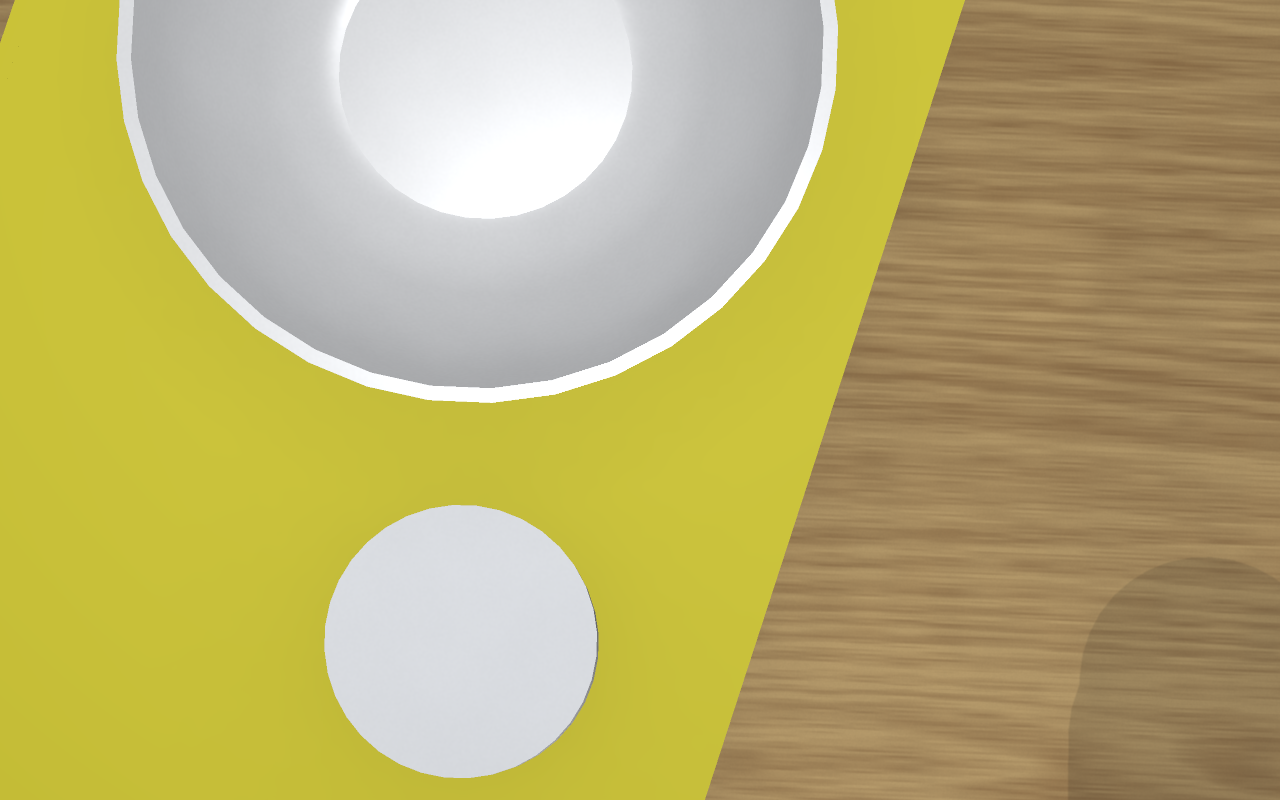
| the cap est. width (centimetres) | 5.7 |
